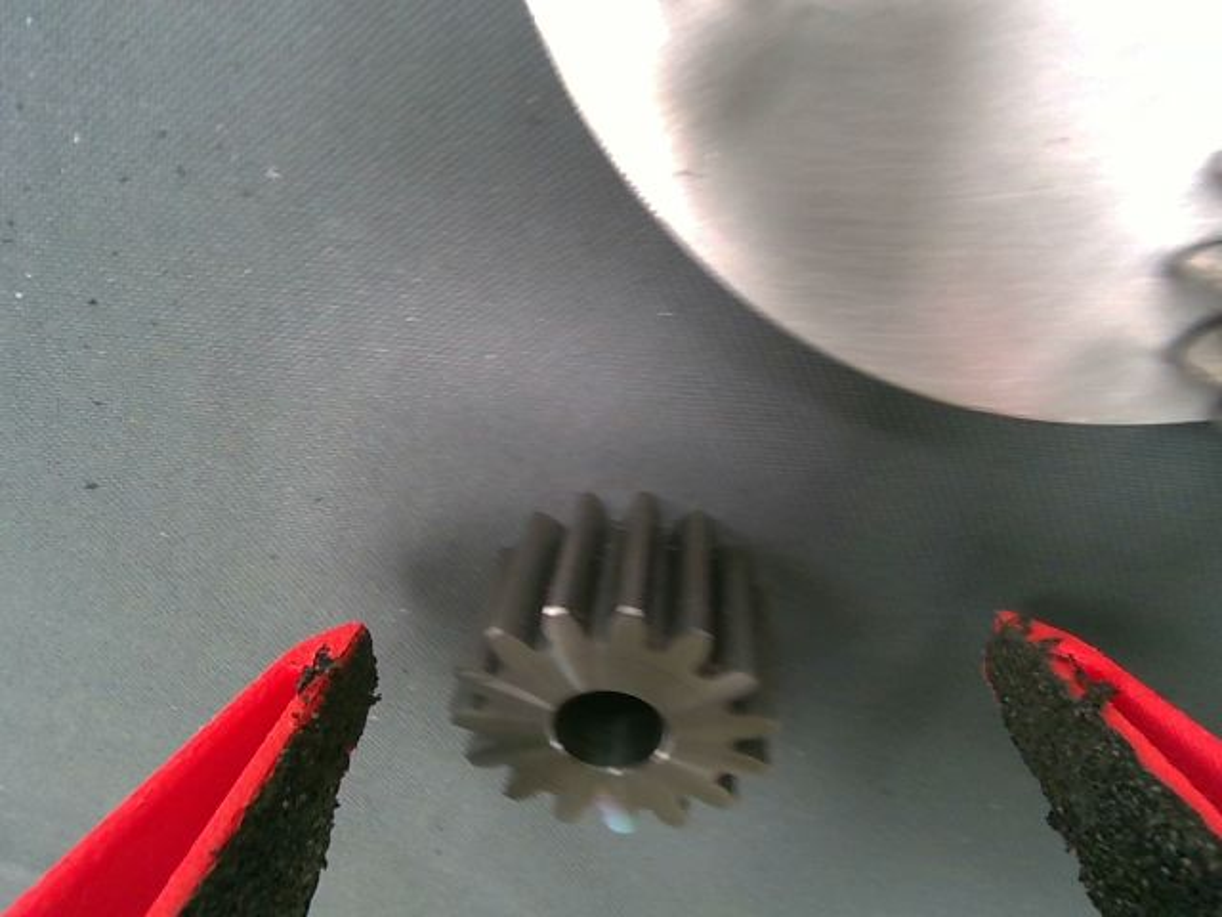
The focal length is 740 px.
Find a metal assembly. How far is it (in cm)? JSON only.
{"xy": [583, 721], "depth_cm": 9.8}
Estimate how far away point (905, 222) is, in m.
0.08
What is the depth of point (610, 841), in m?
0.14
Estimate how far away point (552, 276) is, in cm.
9.0
